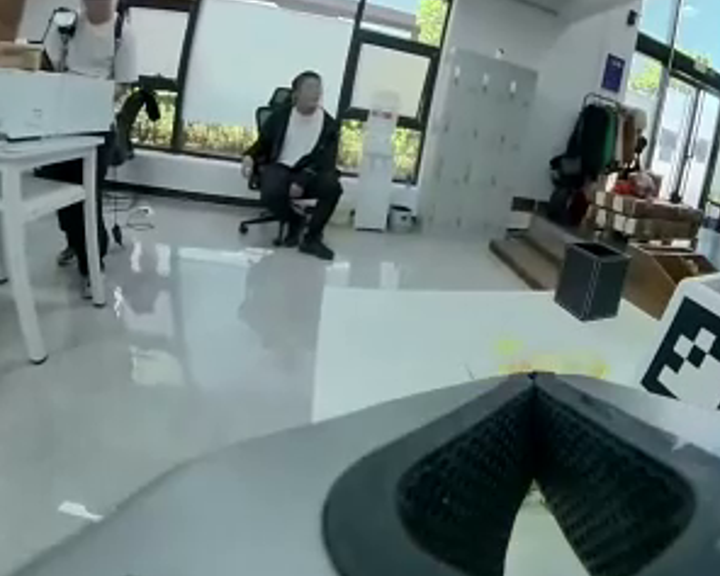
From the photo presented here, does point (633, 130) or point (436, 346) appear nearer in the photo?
point (436, 346)

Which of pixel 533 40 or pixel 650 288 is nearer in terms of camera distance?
pixel 650 288

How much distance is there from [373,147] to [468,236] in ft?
4.049

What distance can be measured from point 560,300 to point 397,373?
0.342 metres

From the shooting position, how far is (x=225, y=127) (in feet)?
12.335

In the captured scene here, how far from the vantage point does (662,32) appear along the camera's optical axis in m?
2.890

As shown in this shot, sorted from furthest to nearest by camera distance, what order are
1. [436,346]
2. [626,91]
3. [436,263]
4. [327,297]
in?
[626,91]
[436,263]
[327,297]
[436,346]

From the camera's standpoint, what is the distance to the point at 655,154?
3629 mm

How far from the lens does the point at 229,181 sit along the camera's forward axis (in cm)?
372.9

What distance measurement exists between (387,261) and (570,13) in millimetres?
3166

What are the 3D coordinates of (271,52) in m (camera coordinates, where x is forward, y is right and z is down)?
(3.432, -1.059, -2.258)

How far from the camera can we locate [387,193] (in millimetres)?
3302

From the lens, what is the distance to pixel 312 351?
6.131 ft

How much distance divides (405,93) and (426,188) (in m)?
1.132

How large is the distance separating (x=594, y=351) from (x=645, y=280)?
0.806 ft

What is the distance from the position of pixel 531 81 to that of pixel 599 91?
123.5 centimetres

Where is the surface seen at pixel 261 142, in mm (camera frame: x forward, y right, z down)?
(2772, -785, -1040)

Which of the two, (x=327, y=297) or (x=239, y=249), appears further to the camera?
(x=239, y=249)

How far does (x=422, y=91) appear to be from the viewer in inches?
138.77

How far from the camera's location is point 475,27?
3.013m

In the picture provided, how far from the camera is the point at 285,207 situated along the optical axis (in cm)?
275.7

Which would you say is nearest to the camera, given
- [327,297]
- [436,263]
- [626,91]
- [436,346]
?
[436,346]

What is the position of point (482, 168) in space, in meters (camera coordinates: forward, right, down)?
(3.163, 1.088, -1.097)
